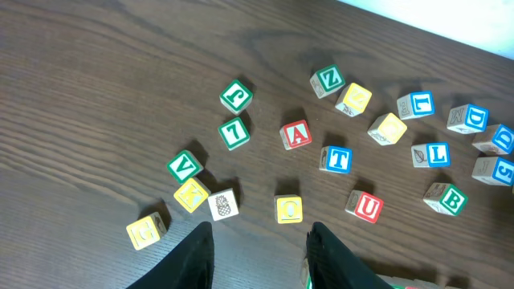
If the yellow cube at pixel (356, 95) must end up exactly halfway across the photo, which way does it travel, left or right?
left

To guard the yellow-faced cube at pixel (191, 193) against a sideways collision with the yellow cube at pixel (356, 95), on which side of the yellow-faced cube at pixel (191, 193) should a bumper go, right or left?
right

